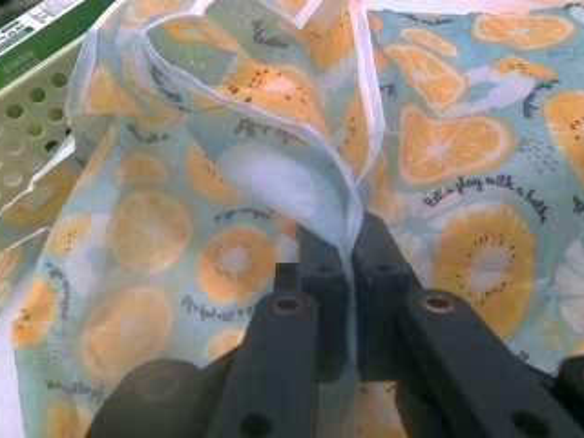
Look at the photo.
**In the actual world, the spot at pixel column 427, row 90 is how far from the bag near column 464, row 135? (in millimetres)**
Estimated: 32 mm.

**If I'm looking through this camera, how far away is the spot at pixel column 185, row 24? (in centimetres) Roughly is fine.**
It's about 14 cm away.

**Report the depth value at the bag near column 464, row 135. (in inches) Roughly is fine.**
7 in from the camera.

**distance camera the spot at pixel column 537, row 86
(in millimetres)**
Roughly 187 mm.

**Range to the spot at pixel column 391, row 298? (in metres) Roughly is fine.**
It's 0.08 m away.

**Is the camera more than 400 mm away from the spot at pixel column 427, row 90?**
no

